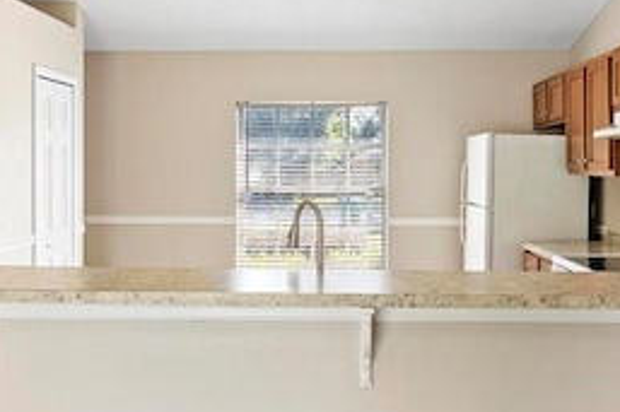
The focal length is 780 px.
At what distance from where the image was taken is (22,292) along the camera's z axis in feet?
7.07

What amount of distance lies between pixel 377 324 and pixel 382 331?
3 centimetres

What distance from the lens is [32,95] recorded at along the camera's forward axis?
4.74 m

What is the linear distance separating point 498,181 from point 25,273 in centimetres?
347

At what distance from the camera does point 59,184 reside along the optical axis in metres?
5.23

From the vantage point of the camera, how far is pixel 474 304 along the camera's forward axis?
207 cm

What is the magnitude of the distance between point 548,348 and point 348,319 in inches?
24.4

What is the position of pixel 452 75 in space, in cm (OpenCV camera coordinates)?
(113, -103, 610)

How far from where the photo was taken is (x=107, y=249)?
6.38 meters

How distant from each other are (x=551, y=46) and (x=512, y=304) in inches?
171

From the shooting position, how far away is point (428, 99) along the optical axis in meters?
6.13

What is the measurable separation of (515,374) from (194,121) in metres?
4.35

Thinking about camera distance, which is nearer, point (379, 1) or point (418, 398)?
point (418, 398)

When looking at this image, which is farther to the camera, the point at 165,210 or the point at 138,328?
the point at 165,210

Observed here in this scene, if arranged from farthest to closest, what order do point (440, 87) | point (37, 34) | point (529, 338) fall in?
point (440, 87) > point (37, 34) > point (529, 338)

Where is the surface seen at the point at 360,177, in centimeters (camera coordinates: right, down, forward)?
(41, -23, 622)

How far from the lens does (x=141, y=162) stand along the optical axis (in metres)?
6.31

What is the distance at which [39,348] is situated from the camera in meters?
2.46

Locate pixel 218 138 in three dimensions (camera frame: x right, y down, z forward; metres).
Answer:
(-0.73, -0.54, 6.26)

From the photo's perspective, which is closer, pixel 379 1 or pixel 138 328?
pixel 138 328

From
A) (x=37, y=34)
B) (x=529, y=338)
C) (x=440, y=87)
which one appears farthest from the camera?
(x=440, y=87)

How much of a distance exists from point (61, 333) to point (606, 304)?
1.61 meters

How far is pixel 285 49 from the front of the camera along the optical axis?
20.1ft
